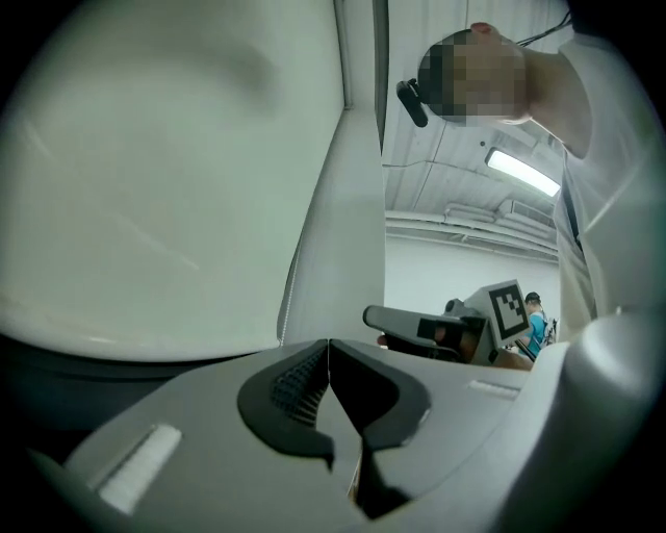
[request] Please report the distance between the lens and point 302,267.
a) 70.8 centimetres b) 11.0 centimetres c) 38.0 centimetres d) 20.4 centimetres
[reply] c
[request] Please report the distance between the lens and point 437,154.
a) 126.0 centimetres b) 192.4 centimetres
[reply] a
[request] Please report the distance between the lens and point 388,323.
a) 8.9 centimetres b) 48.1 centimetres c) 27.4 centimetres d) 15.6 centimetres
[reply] d
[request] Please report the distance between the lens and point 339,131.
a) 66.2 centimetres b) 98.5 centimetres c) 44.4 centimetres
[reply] a
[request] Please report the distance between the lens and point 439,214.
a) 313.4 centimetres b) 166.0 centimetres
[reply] b
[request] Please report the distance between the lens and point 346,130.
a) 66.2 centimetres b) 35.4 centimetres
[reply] a
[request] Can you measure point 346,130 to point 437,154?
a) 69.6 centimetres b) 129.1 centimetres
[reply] b
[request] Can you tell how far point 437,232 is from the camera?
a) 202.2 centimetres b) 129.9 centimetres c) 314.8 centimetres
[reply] a
